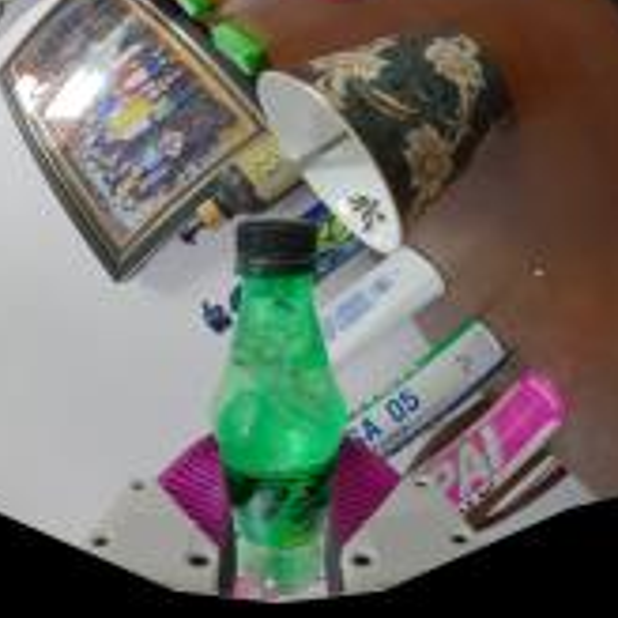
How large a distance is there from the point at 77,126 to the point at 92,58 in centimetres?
13.2

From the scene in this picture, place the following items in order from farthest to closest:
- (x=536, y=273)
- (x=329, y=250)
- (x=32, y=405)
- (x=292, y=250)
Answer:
(x=32, y=405), (x=329, y=250), (x=536, y=273), (x=292, y=250)

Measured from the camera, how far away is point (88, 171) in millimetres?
406

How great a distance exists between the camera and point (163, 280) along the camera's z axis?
515mm

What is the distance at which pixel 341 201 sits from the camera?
17.4cm

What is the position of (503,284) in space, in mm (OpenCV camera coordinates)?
(158, -19, 232)

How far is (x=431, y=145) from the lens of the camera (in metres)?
0.100

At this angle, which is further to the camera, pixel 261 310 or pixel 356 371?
pixel 356 371

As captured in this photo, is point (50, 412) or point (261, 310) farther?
point (50, 412)

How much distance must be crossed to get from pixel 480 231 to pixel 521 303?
6.6 centimetres

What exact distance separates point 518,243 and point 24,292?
75.6 centimetres

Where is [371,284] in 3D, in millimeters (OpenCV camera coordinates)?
(70, -27, 365)

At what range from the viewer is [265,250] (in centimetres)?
9.2

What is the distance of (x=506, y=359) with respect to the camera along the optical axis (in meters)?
0.303

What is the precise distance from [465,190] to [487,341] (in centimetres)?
17.1

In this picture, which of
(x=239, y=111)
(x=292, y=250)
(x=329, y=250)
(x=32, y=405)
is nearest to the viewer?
(x=292, y=250)

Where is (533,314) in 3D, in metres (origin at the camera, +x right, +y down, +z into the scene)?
(0.175, 0.005, 0.211)

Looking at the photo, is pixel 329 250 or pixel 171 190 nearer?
pixel 329 250

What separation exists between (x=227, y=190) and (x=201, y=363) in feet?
1.092

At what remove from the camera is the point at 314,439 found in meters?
0.100

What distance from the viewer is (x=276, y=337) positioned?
0.098 meters

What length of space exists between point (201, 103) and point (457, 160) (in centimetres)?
41.5

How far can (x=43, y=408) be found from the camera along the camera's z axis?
1.739 ft
